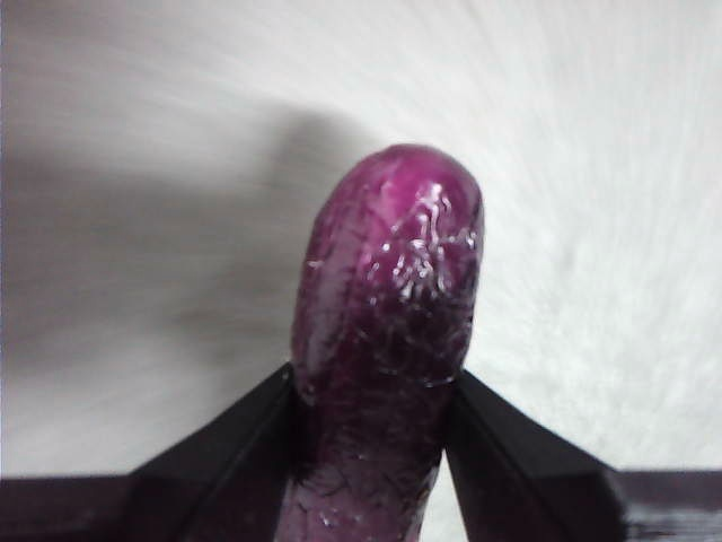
Estimate how far pixel (x=582, y=323) lies from pixel (x=527, y=426) in the physical scene. (Unit: inches) Answer in a sentence. The distance of pixel (x=527, y=426) from pixel (x=582, y=323) is about 4.7 inches.
Which one is more distant from the lens: pixel (x=527, y=426) or pixel (x=551, y=294)? Answer in a sentence. Comparing pixel (x=527, y=426) with pixel (x=551, y=294), the object at greater depth is pixel (x=551, y=294).
I want to know how far pixel (x=129, y=369) is from pixel (x=551, y=294). (Unit: inches) Answer in a sentence. The vector from pixel (x=129, y=369) to pixel (x=551, y=294) has a length of 6.4 inches.
So how far away from us is pixel (x=582, y=323) in this picture? (Unit: inches) Answer in a sentence. The z-distance from the camera to pixel (x=582, y=323) is 7.8 inches.
Looking at this photo, would you say pixel (x=129, y=369) is nearer to the camera than pixel (x=331, y=366)? (yes/no) no
Compute the norm of the vector from pixel (x=503, y=194) to pixel (x=601, y=498). (Unit: inches) Answer in a sentence. distance from pixel (x=503, y=194) to pixel (x=601, y=498) is roughly 5.7 inches
Depth check: which is nearer the camera, pixel (x=601, y=498) or pixel (x=503, y=194)? Answer in a sentence. Between pixel (x=601, y=498) and pixel (x=503, y=194), the one closer to the camera is pixel (x=601, y=498).
